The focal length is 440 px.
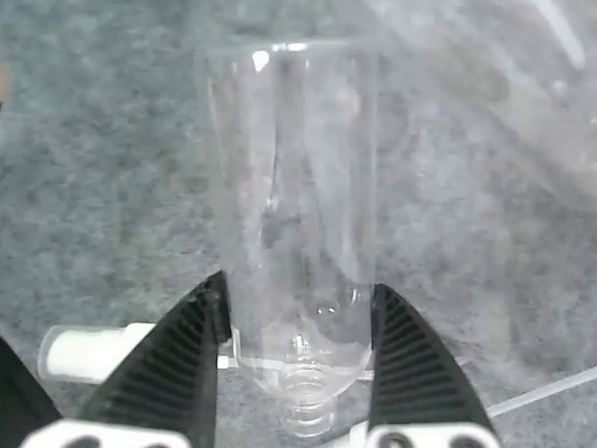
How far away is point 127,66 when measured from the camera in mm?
131

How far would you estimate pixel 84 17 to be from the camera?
0.13 metres

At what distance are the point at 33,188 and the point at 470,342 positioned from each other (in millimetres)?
158

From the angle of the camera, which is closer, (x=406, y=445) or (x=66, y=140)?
(x=406, y=445)

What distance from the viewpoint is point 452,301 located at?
156 millimetres

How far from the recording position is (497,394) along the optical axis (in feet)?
0.56

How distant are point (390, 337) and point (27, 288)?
12.4 centimetres

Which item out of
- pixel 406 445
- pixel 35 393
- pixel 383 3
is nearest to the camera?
pixel 406 445

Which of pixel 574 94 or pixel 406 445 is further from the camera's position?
pixel 574 94

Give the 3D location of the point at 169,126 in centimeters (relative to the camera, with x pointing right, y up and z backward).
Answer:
(-3.9, 3.0, -13.6)

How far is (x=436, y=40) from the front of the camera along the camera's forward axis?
0.13 meters

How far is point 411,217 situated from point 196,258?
74mm

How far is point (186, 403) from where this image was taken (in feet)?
0.29

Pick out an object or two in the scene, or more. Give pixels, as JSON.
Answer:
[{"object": "capless bottle", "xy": [296, 205]}]

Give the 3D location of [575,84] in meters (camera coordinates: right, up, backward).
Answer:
(0.084, 0.042, -0.132)

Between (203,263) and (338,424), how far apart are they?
0.08 m

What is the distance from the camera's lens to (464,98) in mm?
133

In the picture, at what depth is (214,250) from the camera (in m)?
0.15
